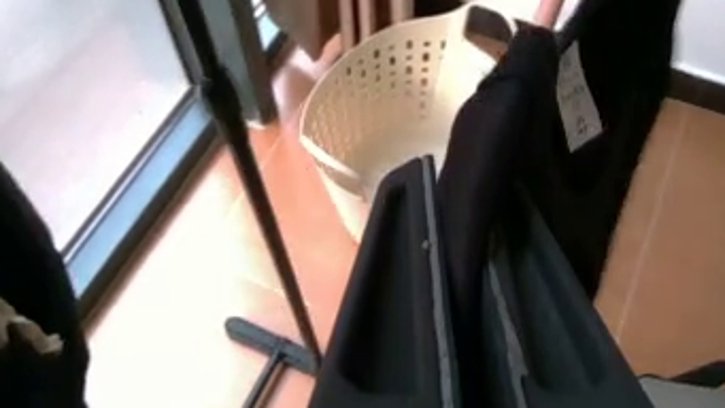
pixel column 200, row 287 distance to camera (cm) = 142
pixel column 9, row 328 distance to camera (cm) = 44
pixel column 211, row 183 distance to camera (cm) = 156
